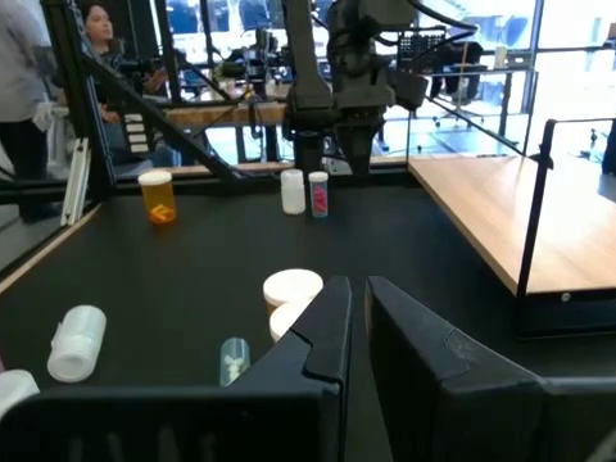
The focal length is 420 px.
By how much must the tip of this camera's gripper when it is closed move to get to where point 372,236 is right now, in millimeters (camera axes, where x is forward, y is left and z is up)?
(451, -72, 11)

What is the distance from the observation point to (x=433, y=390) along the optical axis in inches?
2.35

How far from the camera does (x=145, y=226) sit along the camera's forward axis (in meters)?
0.630

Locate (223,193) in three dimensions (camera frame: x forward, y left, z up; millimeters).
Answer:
(746, 148, 67)

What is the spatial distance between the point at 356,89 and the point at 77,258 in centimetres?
40.7

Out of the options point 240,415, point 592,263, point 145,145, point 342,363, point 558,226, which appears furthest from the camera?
point 145,145

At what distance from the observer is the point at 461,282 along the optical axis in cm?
44.2

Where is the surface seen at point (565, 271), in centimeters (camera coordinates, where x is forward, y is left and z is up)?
(32.8, -21.0, -3.3)

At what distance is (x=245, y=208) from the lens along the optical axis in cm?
67.9

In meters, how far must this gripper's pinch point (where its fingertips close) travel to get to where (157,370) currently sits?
0.296

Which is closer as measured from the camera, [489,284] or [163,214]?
[489,284]

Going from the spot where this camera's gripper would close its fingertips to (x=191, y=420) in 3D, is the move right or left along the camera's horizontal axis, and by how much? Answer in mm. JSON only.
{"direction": "left", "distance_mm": 25}

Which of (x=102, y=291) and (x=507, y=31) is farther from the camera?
(x=507, y=31)

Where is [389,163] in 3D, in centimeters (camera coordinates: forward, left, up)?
(76.0, -15.0, 12.4)

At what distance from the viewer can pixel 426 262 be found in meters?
0.487

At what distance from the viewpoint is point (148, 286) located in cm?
47.1

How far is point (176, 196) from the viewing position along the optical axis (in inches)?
29.30

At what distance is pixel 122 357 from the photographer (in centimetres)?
36.6

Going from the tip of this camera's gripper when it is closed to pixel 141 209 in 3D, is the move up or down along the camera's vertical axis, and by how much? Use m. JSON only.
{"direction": "up", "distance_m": 0.053}

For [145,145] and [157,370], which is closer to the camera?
[157,370]

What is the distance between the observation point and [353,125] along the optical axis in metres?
0.479

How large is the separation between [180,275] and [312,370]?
457mm

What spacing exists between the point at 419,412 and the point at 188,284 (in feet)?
1.426

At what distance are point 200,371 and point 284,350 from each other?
30.6 centimetres

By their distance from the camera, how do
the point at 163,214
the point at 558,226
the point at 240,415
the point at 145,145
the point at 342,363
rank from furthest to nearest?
1. the point at 145,145
2. the point at 163,214
3. the point at 558,226
4. the point at 342,363
5. the point at 240,415

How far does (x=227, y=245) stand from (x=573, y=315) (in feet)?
1.316
